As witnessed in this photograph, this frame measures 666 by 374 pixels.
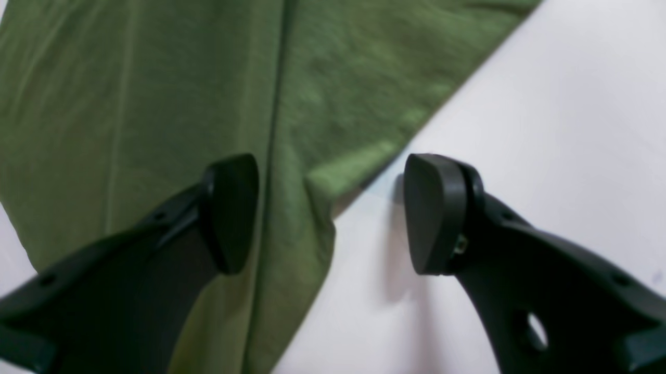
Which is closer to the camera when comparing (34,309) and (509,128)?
(34,309)

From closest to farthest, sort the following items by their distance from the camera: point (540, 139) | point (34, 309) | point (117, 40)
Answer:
point (34, 309)
point (540, 139)
point (117, 40)

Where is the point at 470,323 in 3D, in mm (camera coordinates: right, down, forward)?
(56, 57, 121)

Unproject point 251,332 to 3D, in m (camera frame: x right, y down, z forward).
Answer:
(-0.045, 0.073, 0.145)

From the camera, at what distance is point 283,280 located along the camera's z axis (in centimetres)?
13.8

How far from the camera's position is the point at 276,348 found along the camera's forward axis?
145mm

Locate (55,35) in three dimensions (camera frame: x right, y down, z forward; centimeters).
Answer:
(-17.7, -9.7, 17.3)

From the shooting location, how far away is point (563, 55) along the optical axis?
0.106 m

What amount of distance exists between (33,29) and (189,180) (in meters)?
0.164

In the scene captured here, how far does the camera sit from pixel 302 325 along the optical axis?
14.3 centimetres

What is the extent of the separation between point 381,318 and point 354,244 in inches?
1.43

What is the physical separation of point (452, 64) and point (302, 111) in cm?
6.8

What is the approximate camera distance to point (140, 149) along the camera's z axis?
0.140 m

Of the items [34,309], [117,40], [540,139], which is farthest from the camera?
[117,40]

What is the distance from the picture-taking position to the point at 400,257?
0.127m

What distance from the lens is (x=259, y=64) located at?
0.138 m

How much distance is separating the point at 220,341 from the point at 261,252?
57 mm

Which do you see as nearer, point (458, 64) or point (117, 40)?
point (458, 64)

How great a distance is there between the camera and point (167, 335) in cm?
7.3

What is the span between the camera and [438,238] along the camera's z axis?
79 millimetres

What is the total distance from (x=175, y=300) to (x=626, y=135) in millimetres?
162

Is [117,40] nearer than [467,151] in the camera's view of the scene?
No
